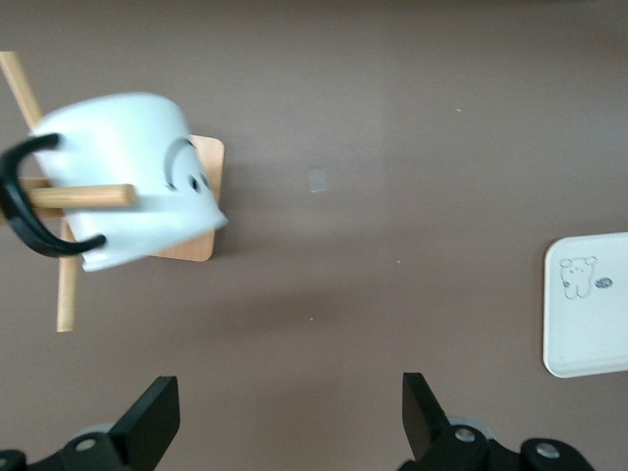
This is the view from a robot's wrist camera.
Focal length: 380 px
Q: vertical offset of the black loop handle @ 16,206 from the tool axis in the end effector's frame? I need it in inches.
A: up 3.0
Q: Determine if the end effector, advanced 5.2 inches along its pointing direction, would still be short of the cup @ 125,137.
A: no
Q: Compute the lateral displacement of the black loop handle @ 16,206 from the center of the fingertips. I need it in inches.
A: left 5.1
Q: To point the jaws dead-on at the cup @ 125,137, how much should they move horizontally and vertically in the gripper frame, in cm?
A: left 9.7, then up 11.5
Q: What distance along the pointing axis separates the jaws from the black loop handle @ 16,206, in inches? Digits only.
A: 0.7
